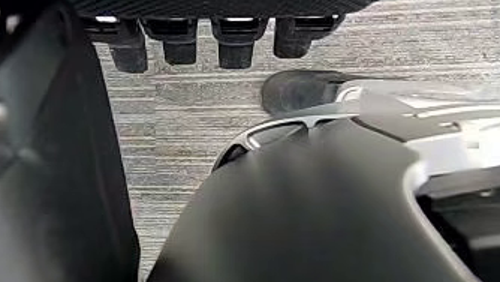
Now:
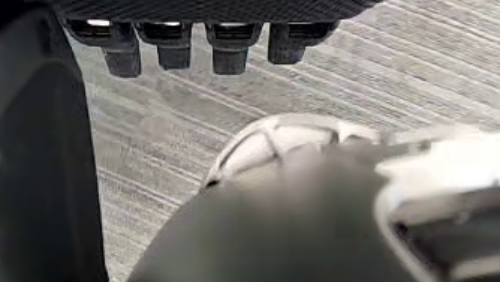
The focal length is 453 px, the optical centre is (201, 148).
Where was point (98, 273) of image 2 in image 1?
on the gripper
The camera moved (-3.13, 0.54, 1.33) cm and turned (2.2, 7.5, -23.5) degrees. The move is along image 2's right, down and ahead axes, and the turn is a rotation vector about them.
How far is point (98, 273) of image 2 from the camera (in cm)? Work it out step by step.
In image 1: it moves with the camera, so can't triangulate
Depth by eye ≈ 6.8 cm
